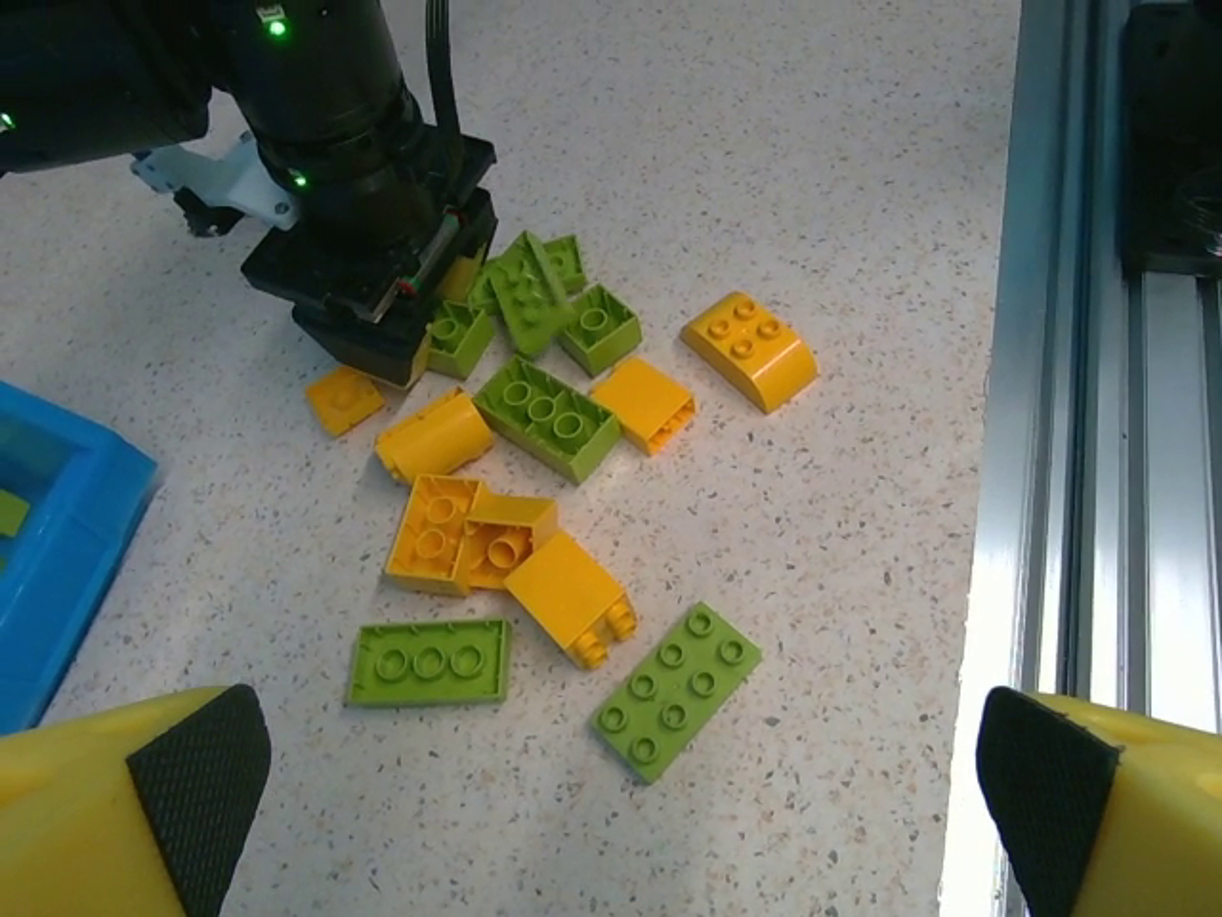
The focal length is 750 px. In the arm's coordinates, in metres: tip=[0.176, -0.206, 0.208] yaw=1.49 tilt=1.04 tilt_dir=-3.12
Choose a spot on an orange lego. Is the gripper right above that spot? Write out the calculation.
Orange lego: at (745, 342)
Spot straight below the gripper: (717, 852)
Gap right in the image ≈ 0.027 m
Gap up in the image ≈ 0.205 m
Image right, in the arm's axes = (cos(yaw), sin(yaw)) = (cos(1.49), sin(1.49)) = (0.081, 0.997)
Image up, in the arm's axes = (-sin(yaw), cos(yaw)) = (-0.997, 0.081)
Move = gap right × image right + gap up × image up = 0.027 × (0.081, 0.997) + 0.205 × (-0.997, 0.081) = (-0.202, 0.044) m
New position = tip + move = (0.176, -0.206) + (-0.202, 0.044) = (-0.026, -0.162) m
Distance to move = √((-0.202)² + 0.044²) = 0.207 m
Lined up (within 0.02 m)? 0.207 ≥ 0.02, so no
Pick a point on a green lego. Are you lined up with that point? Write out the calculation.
Green lego: at (676, 688)
Spot straight below the gripper: (717, 852)
Gap right in the image ≈ -0.011 m
Gap up in the image ≈ 0.054 m
Image right, in the arm's axes = (cos(yaw), sin(yaw)) = (cos(1.49), sin(1.49)) = (0.081, 0.997)
Image up, in the arm's axes = (-sin(yaw), cos(yaw)) = (-0.997, 0.081)
Move = gap right × image right + gap up × image up = -0.011 × (0.081, 0.997) + 0.054 × (-0.997, 0.081) = (-0.055, -0.007) m
New position = tip + move = (0.176, -0.206) + (-0.055, -0.007) = (0.121, -0.213) m
Distance to move = √((-0.055)² + (-0.007)²) = 0.055 m
Lined up (within 0.02 m)? 0.055 ≥ 0.02, so no
